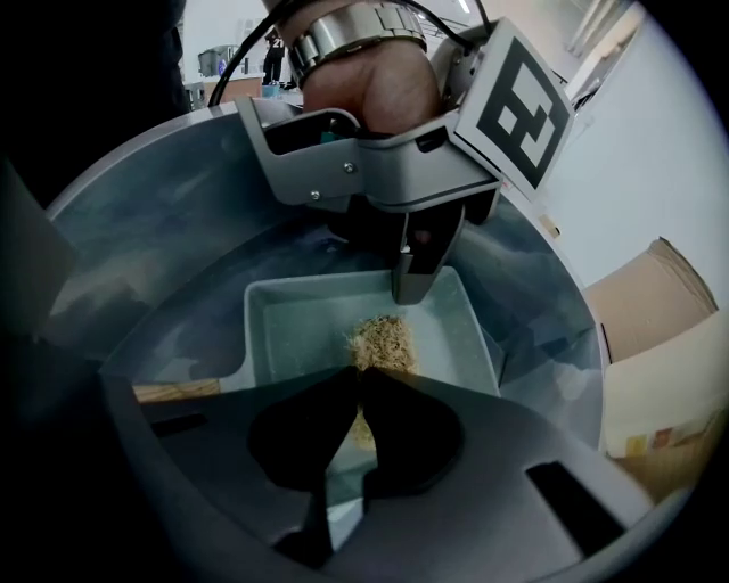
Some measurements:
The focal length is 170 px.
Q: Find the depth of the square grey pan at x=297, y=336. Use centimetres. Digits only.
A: 13.5
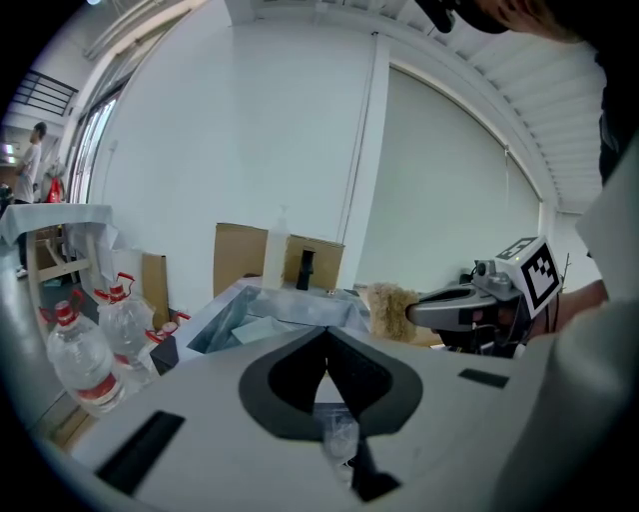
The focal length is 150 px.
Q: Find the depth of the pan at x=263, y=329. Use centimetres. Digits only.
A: 47.6
